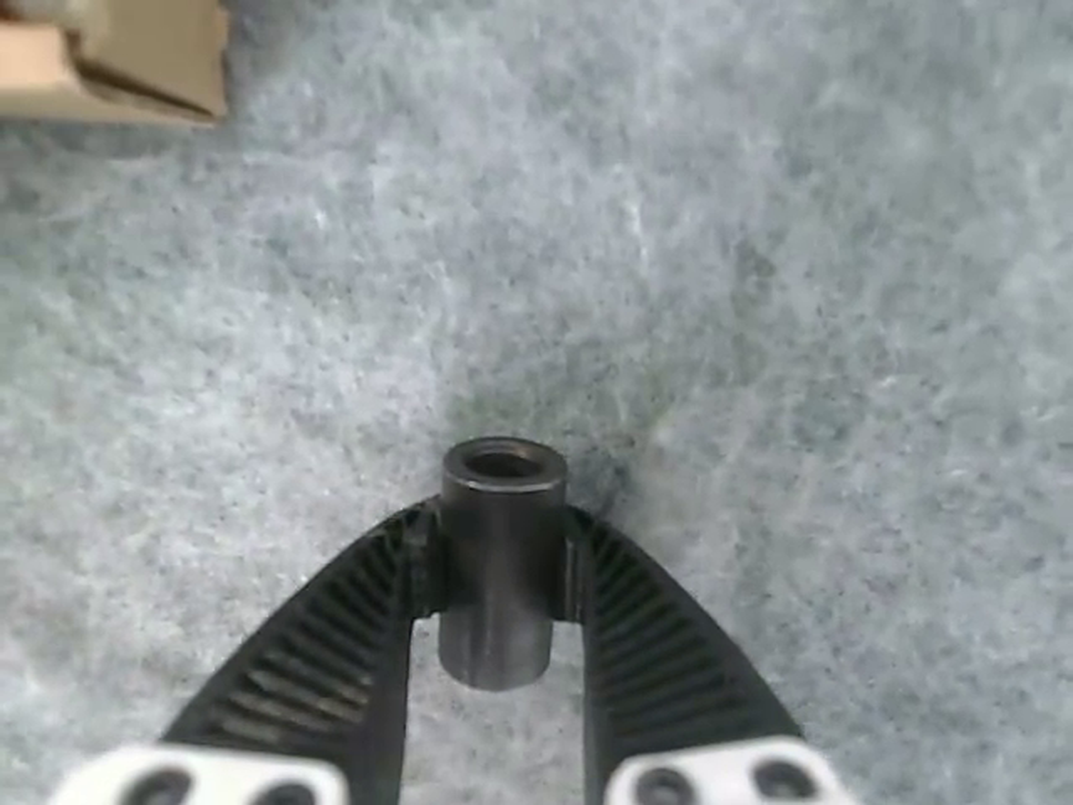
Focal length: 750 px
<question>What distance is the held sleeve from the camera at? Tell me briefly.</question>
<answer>Maybe 0.109 metres.</answer>
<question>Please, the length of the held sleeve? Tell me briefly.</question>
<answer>That's around 0.039 metres.</answer>
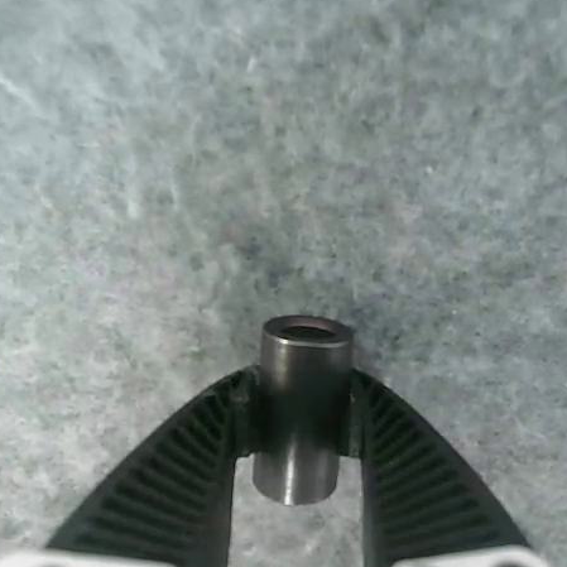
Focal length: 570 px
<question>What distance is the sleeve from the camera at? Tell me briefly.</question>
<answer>Maybe 0.112 metres.</answer>
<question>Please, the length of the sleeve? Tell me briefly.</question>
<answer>That's around 0.038 metres.</answer>
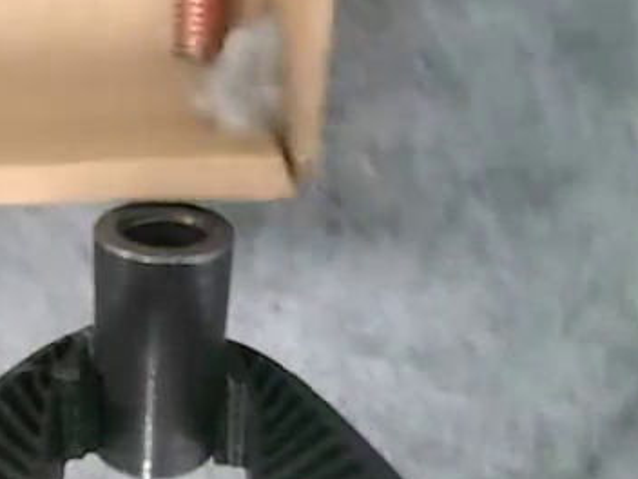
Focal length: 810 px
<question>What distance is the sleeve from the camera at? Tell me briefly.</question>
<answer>Maybe 0.104 metres.</answer>
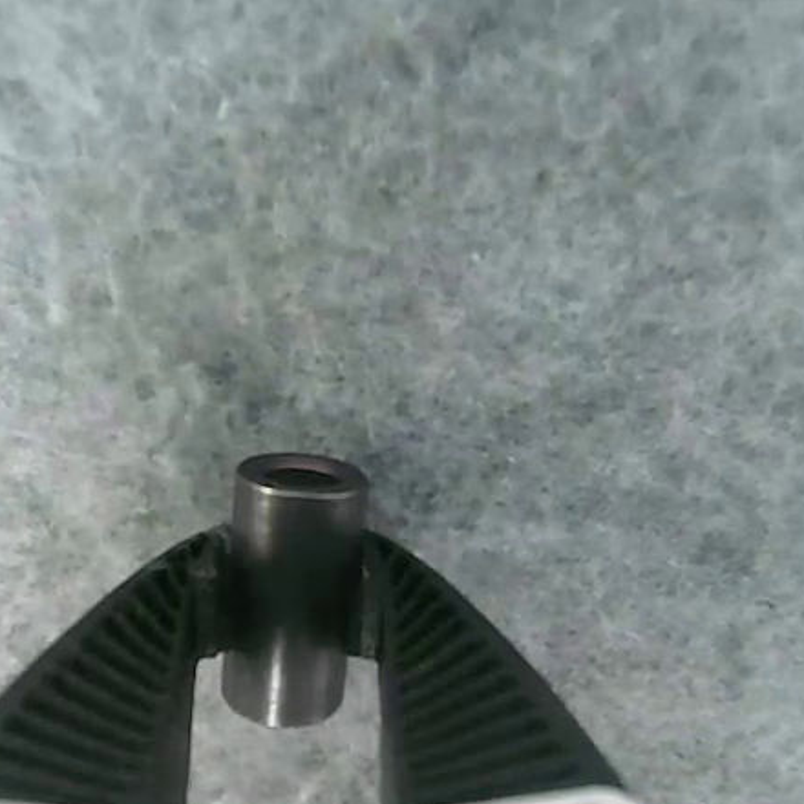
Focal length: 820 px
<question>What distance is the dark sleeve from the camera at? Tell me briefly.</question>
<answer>Maybe 0.107 metres.</answer>
